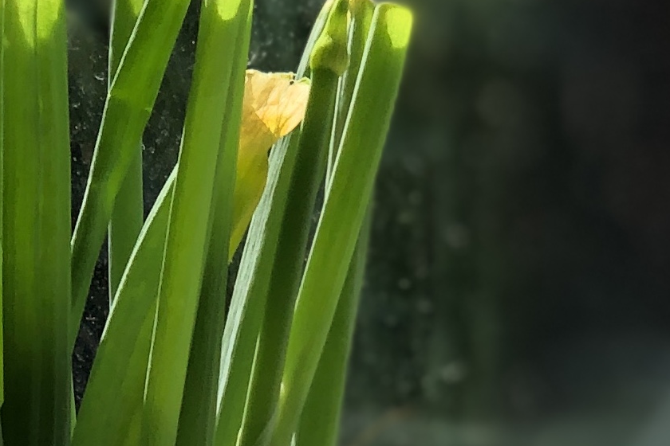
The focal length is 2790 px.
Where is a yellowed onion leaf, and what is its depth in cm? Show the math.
Pixel: (263, 135)
Edge pixels: (232, 250), (281, 74)
Size in the image = sqrt((281 - 232)**2 + (250 - 74)**2) = 183 px
Real size ~ 2.3 cm
Distance from the camera = focal length * real size / size in the image = 2790 * 2.3 / 183 = 35.1 cm
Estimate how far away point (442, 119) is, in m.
0.467
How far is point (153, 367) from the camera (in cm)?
35.1
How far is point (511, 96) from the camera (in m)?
0.467
